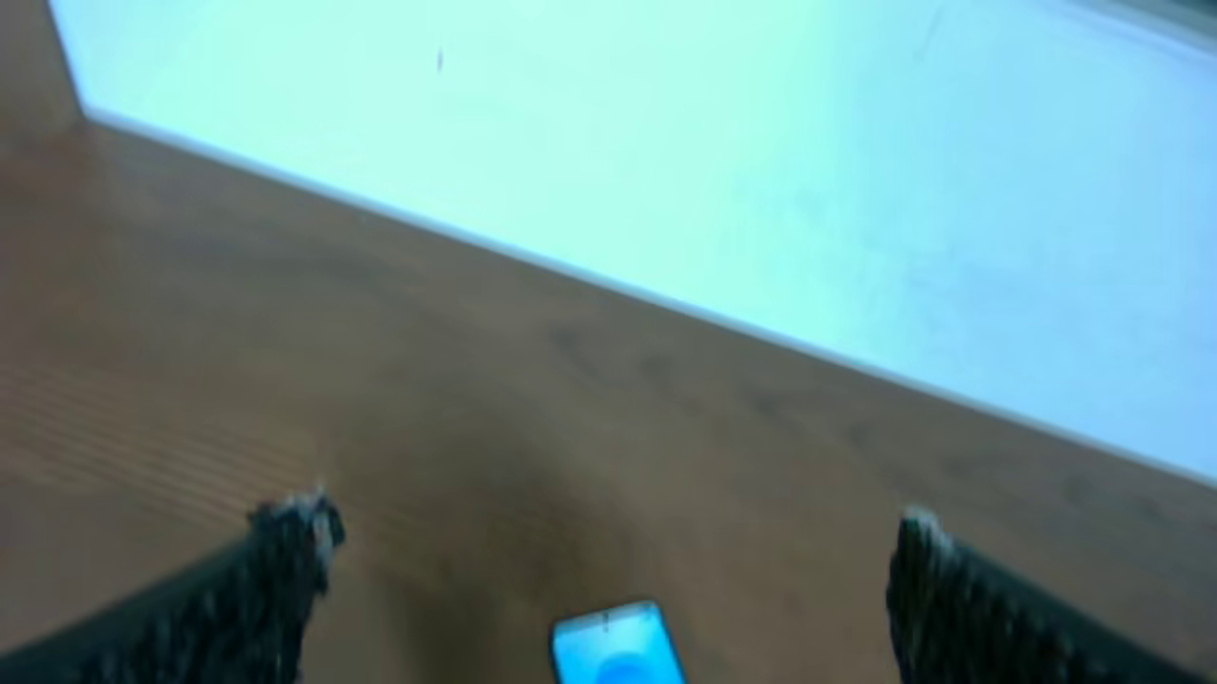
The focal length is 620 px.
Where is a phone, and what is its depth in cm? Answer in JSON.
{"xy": [611, 645], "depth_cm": 37.6}
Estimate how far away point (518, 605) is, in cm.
38.8
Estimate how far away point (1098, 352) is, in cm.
61.0
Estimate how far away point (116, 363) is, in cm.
43.1
